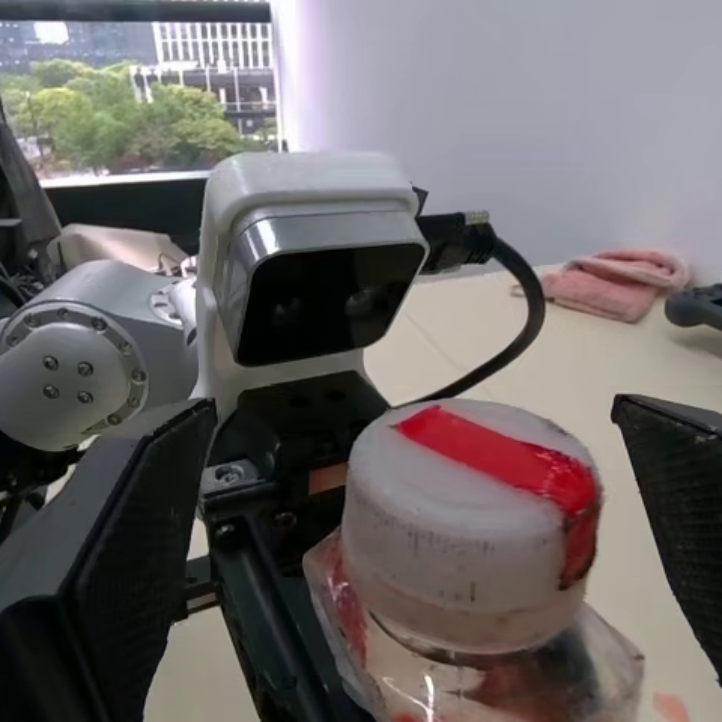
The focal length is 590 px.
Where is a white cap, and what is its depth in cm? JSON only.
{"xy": [459, 552], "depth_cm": 8.1}
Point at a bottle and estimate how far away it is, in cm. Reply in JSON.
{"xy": [448, 579], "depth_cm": 8.1}
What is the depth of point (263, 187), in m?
0.129
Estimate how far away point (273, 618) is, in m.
0.118
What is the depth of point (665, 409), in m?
0.089
